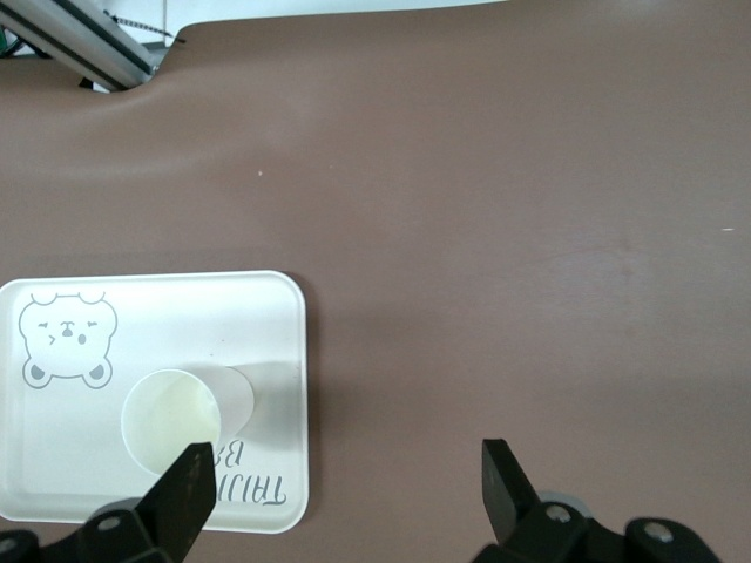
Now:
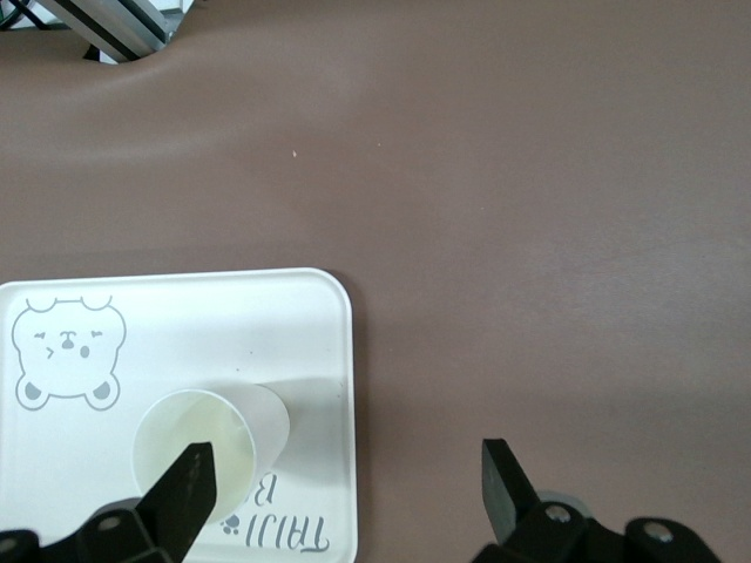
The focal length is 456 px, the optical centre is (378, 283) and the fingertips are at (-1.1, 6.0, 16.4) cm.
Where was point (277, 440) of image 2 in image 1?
[243, 413]
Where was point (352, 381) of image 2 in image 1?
[305, 365]
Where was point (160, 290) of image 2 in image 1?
[146, 287]
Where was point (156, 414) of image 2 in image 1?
[141, 391]
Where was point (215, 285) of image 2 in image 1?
[192, 284]
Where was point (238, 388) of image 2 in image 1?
[211, 370]
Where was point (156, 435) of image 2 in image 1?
[142, 409]
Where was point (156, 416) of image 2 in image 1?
[141, 393]
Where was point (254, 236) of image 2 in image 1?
[225, 242]
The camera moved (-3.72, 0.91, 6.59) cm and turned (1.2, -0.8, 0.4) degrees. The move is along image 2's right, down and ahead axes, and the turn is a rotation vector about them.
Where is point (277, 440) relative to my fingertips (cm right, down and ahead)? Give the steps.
In image 1: (243, 413)
Lens distortion: small
Corrected for the turn = (243, 413) rotated by (-1.2, 0.8, -0.4) degrees = (250, 424)
Shift in x = 250 - 277 = -27 px
Pixels from centre = 250 - 378 = -128 px
Depth = (focal length * move right - pixels from centre * move ahead) / shift = (456 * (-3.72) - (-128) * 6.59) / (-27) = (-1696.32 - (-843.52)) / (-27) = -852.8 / (-27) = 31.6 cm
Right of the camera = (x - centre x) * depth / focal length = (277 - 378) * 31.6 / 456 = -7.0 cm
Down from the camera = (y - centre y) * depth / focal length = (440 - 283) * 31.6 / 456 = 10.9 cm
Offset = (right, down, depth) - fingertips = (-7.0, 10.9, 31.6) - (-1.1, 6.0, 16.4) = (-5.9, 4.9, 15.2) cm
Between the fingers? no
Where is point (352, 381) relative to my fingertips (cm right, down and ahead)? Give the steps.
In image 1: (305, 365)
Lens distortion: small
Corrected for the turn = (305, 365) rotated by (-1.2, 0.8, -0.4) degrees = (312, 375)
Shift in x = 312 - 352 = -40 px
Pixels from centre = 312 - 378 = -66 px
Depth = (focal length * move right - pixels from centre * move ahead) / shift = (456 * (-3.72) - (-66) * 6.59) / (-40) = (-1696.32 - (-434.94)) / (-40) = -1261.38 / (-40) = 31.5 cm
Right of the camera = (x - centre x) * depth / focal length = (352 - 378) * 31.5 / 456 = -1.8 cm
Down from the camera = (y - centre y) * depth / focal length = (381 - 283) * 31.5 / 456 = 6.8 cm
Offset = (right, down, depth) - fingertips = (-1.8, 6.8, 31.5) - (-1.1, 6.0, 16.4) = (-0.7, 0.8, 15.1) cm
Between the fingers? no
